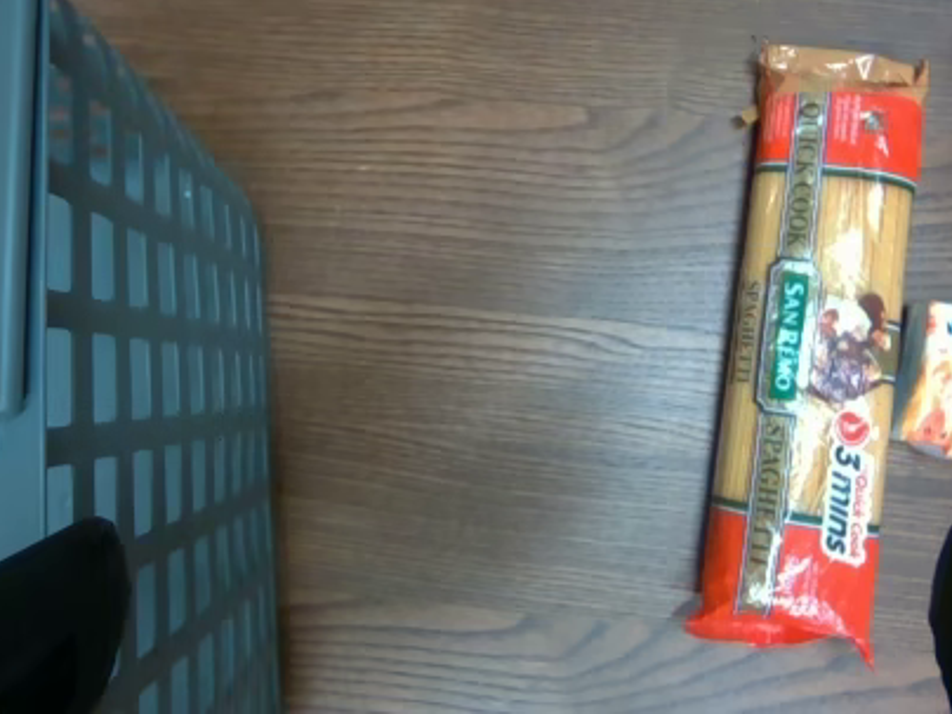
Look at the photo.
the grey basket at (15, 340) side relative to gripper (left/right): Left.
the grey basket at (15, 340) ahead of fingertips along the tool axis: 7.2 centimeters.
